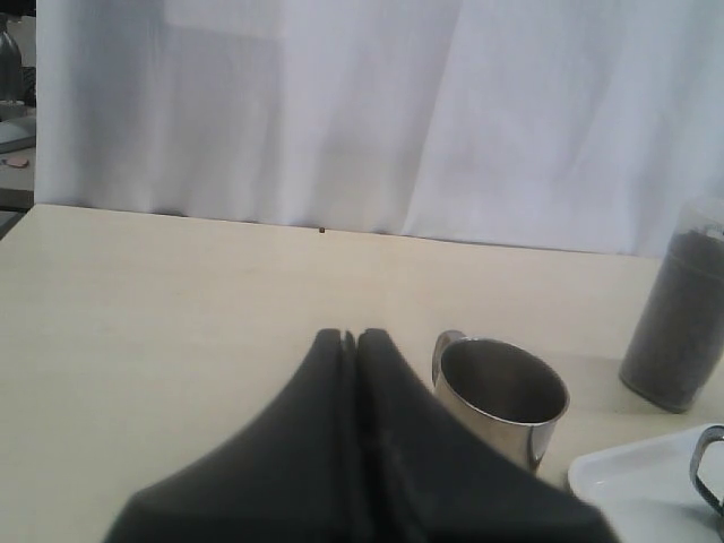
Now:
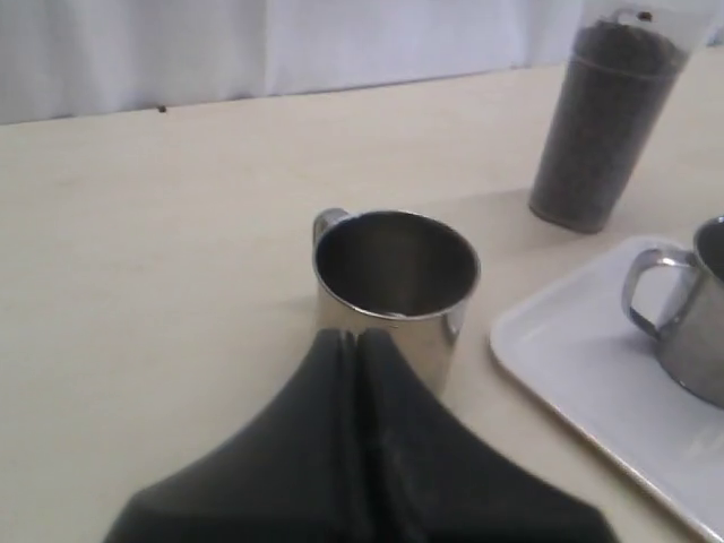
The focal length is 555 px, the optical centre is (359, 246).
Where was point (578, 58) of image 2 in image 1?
[672, 256]
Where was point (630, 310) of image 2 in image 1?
[696, 479]
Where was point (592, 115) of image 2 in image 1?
[682, 307]
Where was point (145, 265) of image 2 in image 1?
[295, 344]
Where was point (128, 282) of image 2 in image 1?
[282, 353]
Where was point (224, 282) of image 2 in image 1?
hidden
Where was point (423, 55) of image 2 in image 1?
[541, 228]
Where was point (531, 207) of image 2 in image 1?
[620, 376]
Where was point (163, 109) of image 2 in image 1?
[322, 230]
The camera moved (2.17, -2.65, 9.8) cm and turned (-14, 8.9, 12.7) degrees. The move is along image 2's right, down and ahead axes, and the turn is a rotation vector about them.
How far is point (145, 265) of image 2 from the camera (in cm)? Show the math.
Same point in image 1: (295, 344)
Lens distortion: small
Without the rotation = (295, 344) rotated by (14, -8.9, -12.7) degrees = (216, 230)
Parallax in x = 216 − 145 = 71 px
Pixels from centre = 216 − 359 = -143 px
Depth = (focal length × move right − pixels from centre × move ahead) ÷ parallax = (555 × 2.17 − (-143) × 9.8) ÷ 71 = (1204.35 − (-1401.4)) ÷ 71 = 2605.75 ÷ 71 = 36.7 cm
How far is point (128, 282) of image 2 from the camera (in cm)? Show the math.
Same point in image 1: (282, 353)
Lens distortion: small
Without the rotation = (282, 353) rotated by (14, -8.9, -12.7) degrees = (205, 242)
Parallax in x = 205 − 128 = 77 px
Pixels from centre = 205 − 359 = -154 px
Depth = (focal length × move right − pixels from centre × move ahead) ÷ parallax = (555 × 2.17 − (-154) × 9.8) ÷ 77 = (1204.35 − (-1509.2)) ÷ 77 = 2713.55 ÷ 77 = 35.2 cm
